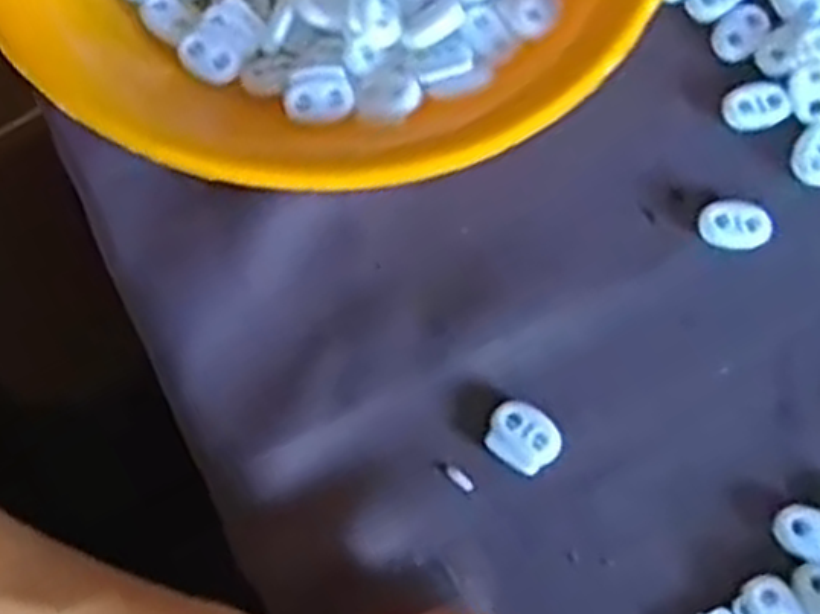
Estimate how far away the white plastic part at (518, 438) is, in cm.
35.9
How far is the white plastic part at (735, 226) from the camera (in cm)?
37.6
